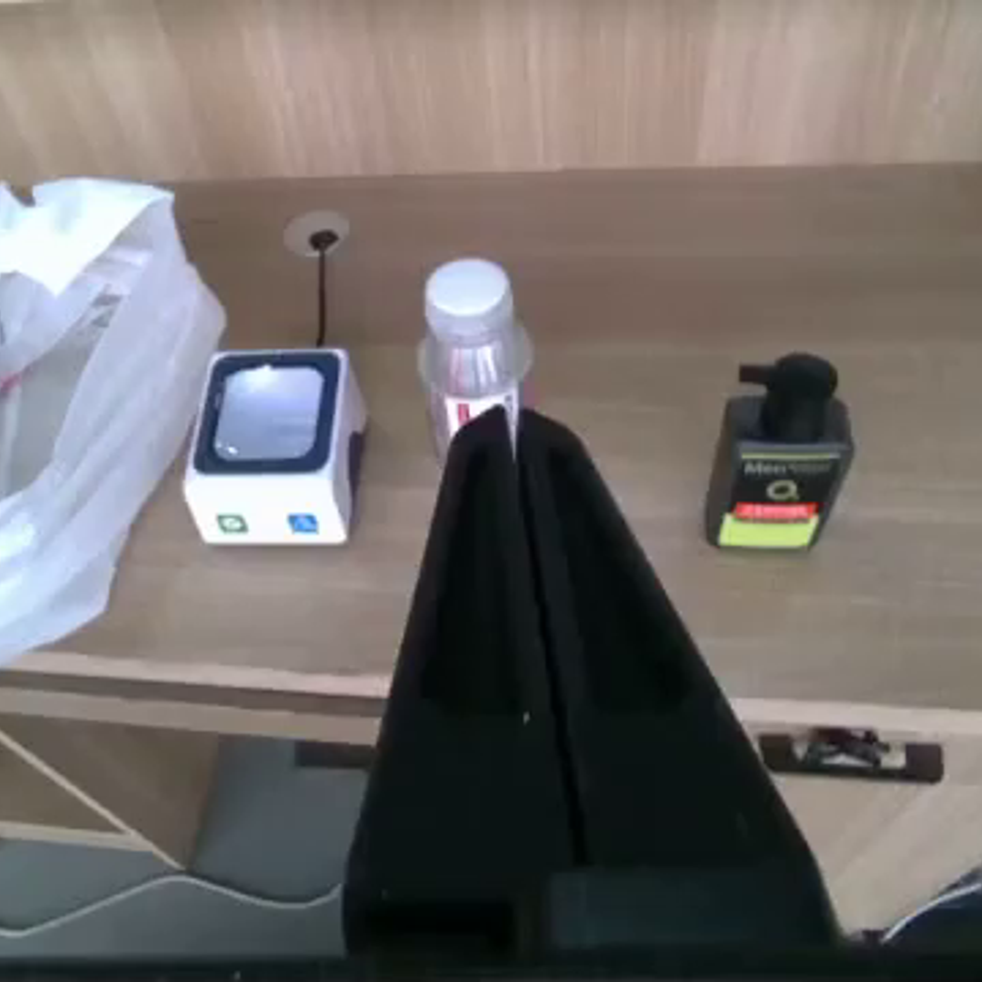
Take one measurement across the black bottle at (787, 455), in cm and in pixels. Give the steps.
Physical size ≈ 6.5 cm
Endpoints: (721, 441), (849, 468)
Size in pixels = √((849 − 721)² + (468 − 441)²) = 131 px
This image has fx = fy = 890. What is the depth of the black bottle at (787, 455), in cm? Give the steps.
Depth = focal length × physical size ÷ size in pixels = 890 × 6.5 ÷ 131 = 44.2 cm
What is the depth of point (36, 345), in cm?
68.6
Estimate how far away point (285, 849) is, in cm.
114.5
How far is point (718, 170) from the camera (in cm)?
73.9
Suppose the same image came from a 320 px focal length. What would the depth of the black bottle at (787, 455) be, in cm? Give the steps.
Depth = focal length × physical size ÷ size in pixels = 320 × 6.5 ÷ 131 = 15.9 cm
